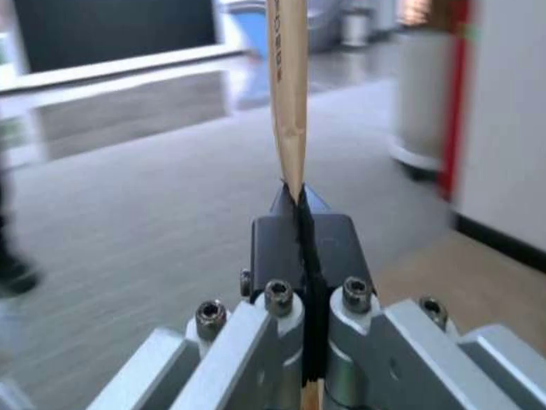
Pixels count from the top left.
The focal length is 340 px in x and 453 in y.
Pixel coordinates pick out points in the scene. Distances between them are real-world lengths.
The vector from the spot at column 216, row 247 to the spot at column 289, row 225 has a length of 1202 mm.
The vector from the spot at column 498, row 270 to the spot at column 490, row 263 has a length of 37 mm.
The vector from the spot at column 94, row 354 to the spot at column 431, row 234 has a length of 1141 mm.
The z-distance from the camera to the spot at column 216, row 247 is 1295 mm.
